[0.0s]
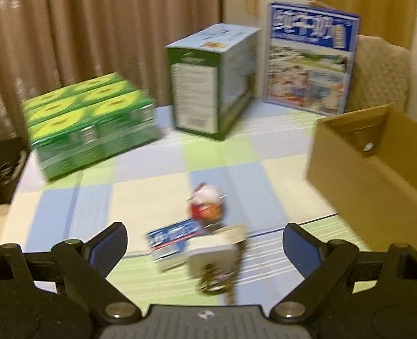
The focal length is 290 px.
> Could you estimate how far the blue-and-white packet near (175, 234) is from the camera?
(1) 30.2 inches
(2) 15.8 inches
2
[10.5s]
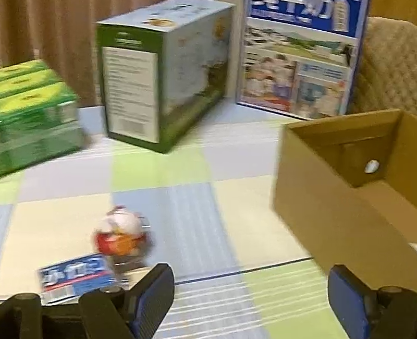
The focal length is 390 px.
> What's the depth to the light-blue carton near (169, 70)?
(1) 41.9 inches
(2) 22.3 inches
2
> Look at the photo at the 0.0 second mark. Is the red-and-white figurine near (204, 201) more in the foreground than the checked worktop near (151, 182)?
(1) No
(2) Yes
2
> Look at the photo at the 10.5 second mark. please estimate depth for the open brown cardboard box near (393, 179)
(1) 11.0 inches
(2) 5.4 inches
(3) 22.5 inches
3
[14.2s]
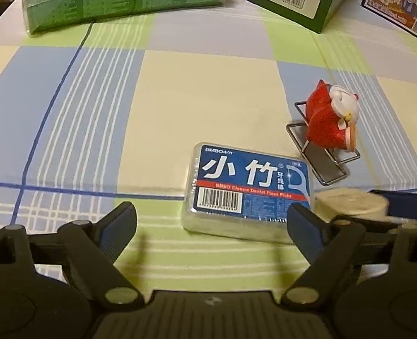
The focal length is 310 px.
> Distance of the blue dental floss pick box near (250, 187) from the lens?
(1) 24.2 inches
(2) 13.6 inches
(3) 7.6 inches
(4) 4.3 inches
3
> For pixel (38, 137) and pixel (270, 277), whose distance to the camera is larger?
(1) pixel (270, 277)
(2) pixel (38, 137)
2
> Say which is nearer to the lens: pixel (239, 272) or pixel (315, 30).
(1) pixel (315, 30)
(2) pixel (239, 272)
2
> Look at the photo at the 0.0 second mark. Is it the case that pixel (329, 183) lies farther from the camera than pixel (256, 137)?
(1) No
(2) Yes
1
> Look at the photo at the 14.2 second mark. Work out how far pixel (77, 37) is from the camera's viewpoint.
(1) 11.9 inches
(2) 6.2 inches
1
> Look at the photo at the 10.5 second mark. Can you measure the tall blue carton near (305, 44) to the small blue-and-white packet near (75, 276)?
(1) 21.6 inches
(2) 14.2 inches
1
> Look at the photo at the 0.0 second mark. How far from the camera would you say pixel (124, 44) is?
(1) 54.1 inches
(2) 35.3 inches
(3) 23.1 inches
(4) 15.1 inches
1
